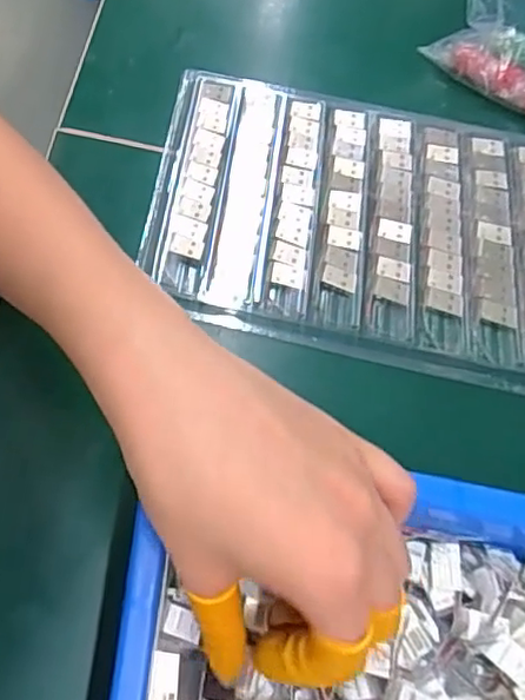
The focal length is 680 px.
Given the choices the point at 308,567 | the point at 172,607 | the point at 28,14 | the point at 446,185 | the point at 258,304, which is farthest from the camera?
the point at 28,14

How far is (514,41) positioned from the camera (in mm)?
436

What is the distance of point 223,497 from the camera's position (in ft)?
0.754

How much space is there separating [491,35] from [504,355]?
20.7 centimetres

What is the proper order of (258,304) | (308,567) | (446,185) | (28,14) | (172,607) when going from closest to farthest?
(308,567) < (172,607) < (258,304) < (446,185) < (28,14)

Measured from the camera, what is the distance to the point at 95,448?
13.26 inches

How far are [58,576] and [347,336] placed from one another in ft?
0.594

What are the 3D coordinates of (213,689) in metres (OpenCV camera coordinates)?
(-0.024, 0.129, 0.305)

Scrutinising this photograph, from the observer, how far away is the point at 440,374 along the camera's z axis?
386 mm

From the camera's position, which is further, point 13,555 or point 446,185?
point 446,185

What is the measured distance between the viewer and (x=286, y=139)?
40.4 centimetres

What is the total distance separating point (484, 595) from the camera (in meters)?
0.325

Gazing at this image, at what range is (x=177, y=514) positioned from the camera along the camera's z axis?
0.235 m

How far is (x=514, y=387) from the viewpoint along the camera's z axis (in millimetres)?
389

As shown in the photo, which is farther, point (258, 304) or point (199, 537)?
point (258, 304)

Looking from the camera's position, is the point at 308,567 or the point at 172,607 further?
the point at 172,607

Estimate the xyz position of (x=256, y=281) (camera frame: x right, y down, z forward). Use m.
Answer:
(-0.006, -0.040, 0.371)

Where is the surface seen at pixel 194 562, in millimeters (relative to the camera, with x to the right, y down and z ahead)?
(-25, 67, 246)

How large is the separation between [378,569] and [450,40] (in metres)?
0.350

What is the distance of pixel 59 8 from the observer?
5.642ft

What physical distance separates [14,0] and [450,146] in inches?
69.43

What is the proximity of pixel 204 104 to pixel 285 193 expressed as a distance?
0.077 meters

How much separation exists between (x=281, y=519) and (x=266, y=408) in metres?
0.036
